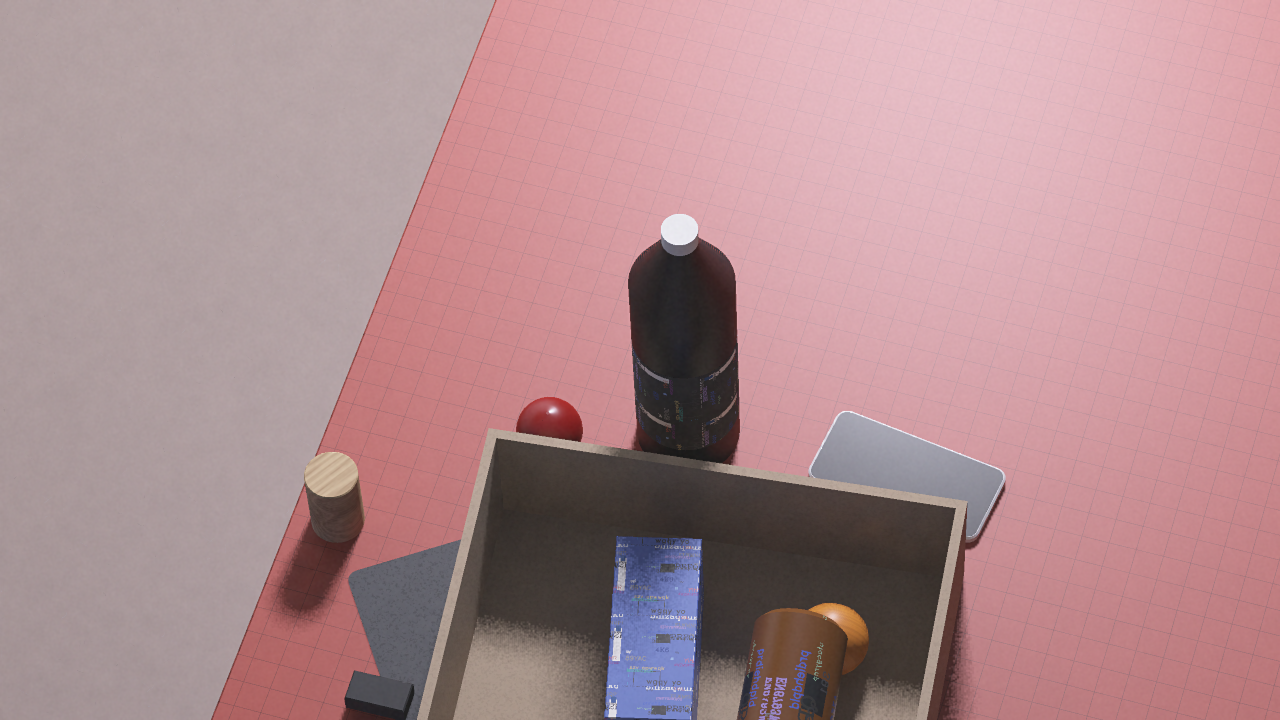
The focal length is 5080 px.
Query: Tell me the distance from the camera to the block near 379,695.
A) 8.37m
B) 4.18m
C) 16.76m
Result: B)
Query: Estimate how far from the lens the surface at 746,677 is.
A) 4.09m
B) 2.31m
Result: A)
Query: camera to the surface at 562,252 distance pls
A) 4.43m
B) 6.29m
Result: A)
